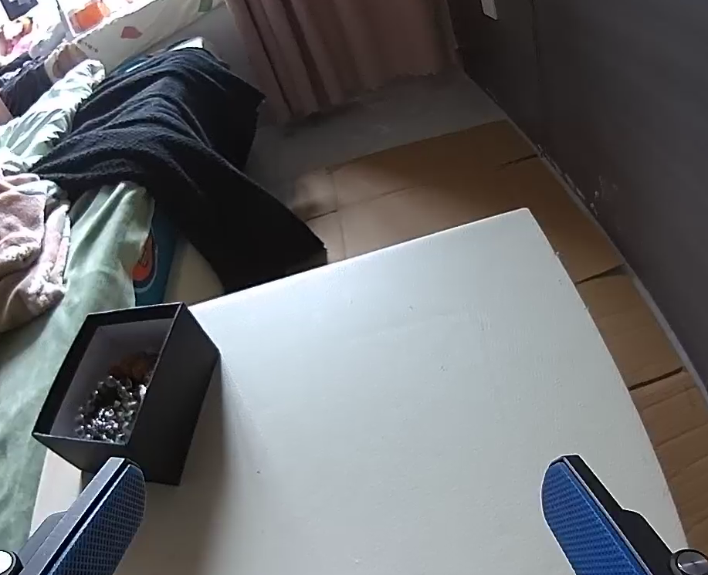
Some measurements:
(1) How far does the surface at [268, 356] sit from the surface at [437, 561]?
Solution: 7.5in
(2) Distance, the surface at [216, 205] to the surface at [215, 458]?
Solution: 25.2in
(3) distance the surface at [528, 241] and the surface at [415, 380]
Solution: 5.5in
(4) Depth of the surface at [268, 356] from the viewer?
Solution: 13.4in
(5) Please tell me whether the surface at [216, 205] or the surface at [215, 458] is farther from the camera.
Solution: the surface at [216, 205]
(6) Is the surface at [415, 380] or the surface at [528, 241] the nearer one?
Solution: the surface at [415, 380]
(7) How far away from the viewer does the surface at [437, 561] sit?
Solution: 8.3in
